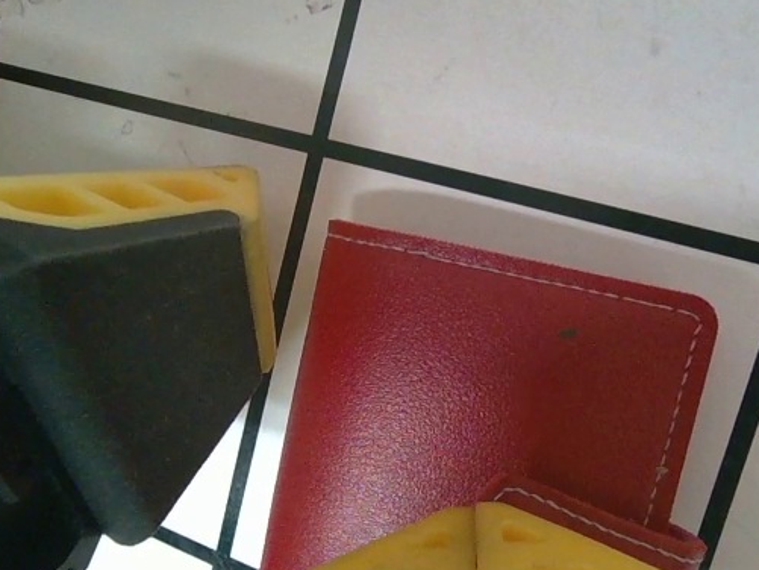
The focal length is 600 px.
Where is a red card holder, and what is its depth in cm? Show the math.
Location: (464, 366)
Edges: (293, 403), (677, 478)
Span in pixels = √((677 − 293)² + (478 − 403)²) = 391 px
Real span ≈ 7.2 cm
Distance from the camera = focal length × real span / span in pixels = 600 × 7.2 / 391 = 11.0 cm
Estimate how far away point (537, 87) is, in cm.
11.9
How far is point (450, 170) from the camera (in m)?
0.124
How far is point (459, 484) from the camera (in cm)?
10.6
